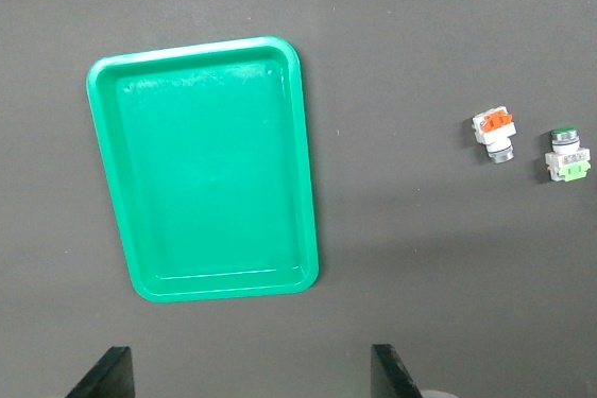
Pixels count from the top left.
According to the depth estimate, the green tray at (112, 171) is 53.9 centimetres from the camera.
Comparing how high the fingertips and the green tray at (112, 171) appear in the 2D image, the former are lower.
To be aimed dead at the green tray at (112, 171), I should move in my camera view up.
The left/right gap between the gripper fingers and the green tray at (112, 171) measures 21.0 centimetres to the left.
